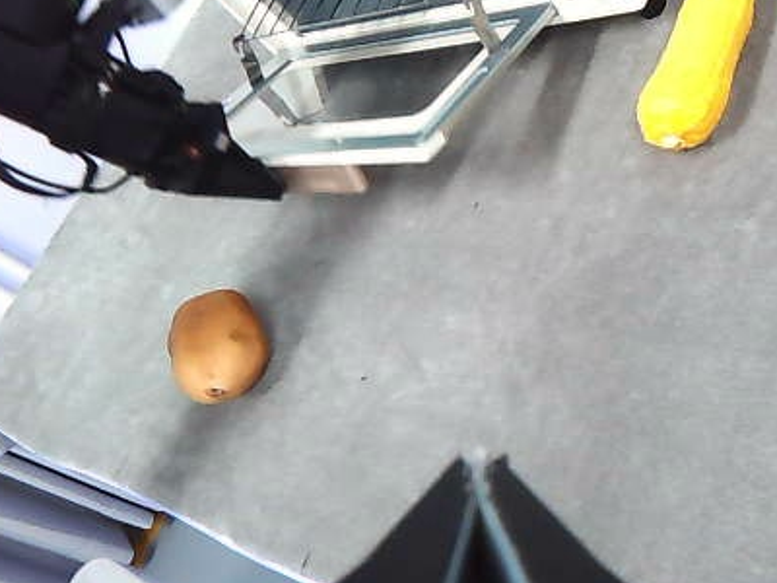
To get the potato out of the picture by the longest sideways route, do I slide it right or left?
Right.
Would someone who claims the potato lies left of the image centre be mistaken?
No.
